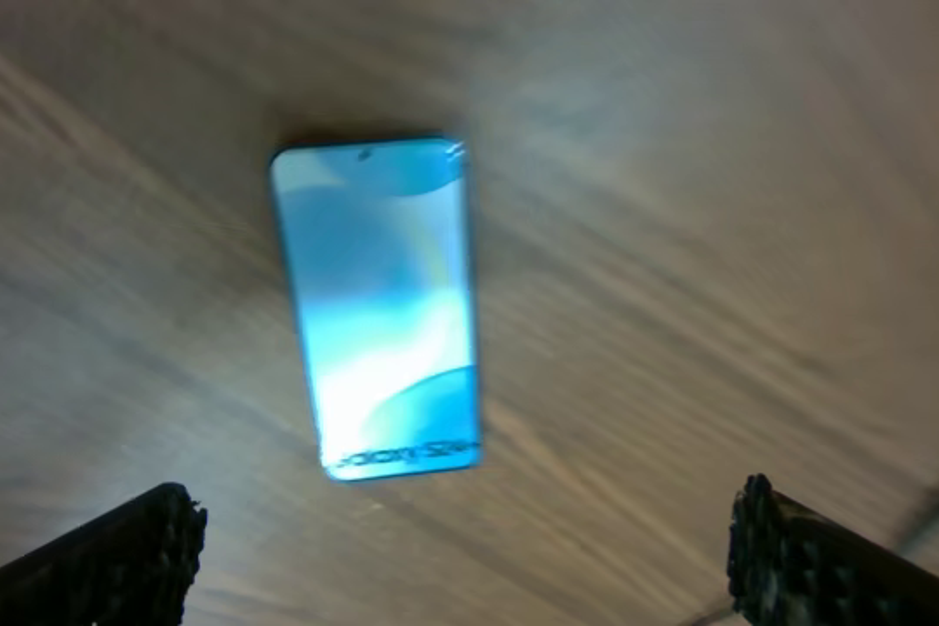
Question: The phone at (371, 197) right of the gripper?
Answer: No.

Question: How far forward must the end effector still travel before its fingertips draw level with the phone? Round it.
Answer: 6 inches.

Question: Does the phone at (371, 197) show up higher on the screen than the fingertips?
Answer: Yes.

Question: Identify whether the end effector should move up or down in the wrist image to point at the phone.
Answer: Up.

